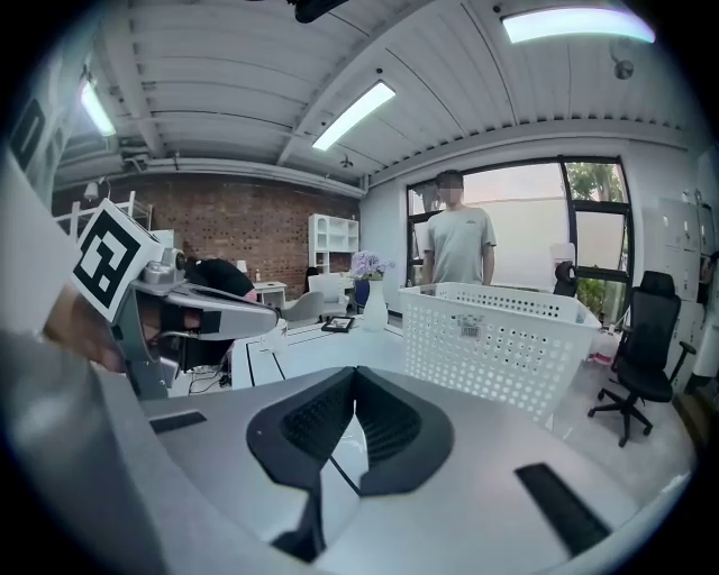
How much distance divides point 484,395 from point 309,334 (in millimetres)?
582

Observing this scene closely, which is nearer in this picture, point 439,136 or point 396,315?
point 439,136

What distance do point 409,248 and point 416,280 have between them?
0.642m

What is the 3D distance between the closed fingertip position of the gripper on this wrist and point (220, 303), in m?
0.118

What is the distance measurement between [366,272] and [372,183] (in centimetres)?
340.2

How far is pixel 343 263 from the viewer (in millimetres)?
3635

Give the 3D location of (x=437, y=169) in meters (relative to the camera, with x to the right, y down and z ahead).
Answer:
(1.280, -1.904, 2.322)

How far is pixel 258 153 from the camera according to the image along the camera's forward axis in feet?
7.011

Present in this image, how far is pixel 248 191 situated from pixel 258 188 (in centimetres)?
18.5

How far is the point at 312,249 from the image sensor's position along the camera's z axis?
295.7 cm

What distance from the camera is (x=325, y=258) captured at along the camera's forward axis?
316.3cm

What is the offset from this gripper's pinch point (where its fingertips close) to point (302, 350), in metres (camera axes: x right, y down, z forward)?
(-0.174, 0.159, 0.401)

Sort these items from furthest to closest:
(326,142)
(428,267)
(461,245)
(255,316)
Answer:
(326,142), (428,267), (461,245), (255,316)

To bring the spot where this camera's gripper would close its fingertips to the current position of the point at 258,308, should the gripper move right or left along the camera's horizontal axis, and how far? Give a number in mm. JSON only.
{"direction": "left", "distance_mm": 93}

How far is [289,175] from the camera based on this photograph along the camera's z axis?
7.964 ft

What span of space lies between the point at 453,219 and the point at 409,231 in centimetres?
220.6

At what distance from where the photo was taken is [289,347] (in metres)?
0.524

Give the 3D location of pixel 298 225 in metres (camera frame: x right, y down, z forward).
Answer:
(-1.137, -1.112, 2.957)

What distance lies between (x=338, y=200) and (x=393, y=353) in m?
3.597

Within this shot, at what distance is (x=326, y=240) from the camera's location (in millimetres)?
3047

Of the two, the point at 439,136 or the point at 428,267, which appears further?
the point at 439,136

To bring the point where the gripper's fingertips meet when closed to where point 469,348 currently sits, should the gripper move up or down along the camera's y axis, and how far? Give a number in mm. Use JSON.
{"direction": "down", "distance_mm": 52}

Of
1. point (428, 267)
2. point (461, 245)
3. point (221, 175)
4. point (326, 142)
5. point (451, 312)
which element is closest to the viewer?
point (451, 312)

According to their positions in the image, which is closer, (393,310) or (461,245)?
(461,245)

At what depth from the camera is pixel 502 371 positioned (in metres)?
0.195

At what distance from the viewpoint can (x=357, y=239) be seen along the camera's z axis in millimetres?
3514

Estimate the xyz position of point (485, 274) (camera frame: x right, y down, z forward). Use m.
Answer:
(0.883, -0.072, 1.025)
